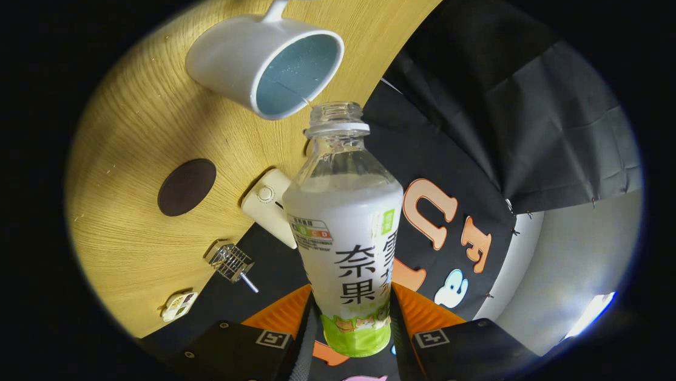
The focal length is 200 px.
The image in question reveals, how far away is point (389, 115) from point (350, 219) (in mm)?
965

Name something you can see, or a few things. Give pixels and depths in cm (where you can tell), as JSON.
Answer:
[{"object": "small metal clamp", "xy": [232, 262]}, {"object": "juice bottle", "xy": [346, 236], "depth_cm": 7.6}, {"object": "white mug", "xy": [264, 65], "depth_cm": 5.9}, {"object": "wooden table", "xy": [136, 133]}]

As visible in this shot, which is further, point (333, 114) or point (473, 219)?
point (473, 219)

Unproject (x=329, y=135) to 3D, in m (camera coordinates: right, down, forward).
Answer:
(-0.004, -0.028, 0.085)

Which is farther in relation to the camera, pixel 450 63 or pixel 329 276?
pixel 450 63

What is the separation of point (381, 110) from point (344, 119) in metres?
0.94

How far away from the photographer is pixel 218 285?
502 millimetres

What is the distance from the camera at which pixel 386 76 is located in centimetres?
88.5

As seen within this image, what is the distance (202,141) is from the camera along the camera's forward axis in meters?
0.19

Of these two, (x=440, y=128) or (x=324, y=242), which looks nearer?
(x=324, y=242)

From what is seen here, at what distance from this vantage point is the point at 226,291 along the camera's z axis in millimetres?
503

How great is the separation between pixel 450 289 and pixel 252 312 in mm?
856

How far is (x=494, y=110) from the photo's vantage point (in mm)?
675

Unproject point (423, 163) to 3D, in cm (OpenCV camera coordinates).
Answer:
(39.7, -15.1, 86.1)

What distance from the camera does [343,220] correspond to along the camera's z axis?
0.07 m

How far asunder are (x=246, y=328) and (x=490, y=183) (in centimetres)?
140.4

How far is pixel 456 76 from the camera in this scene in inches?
26.20

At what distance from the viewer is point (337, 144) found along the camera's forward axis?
0.09 metres
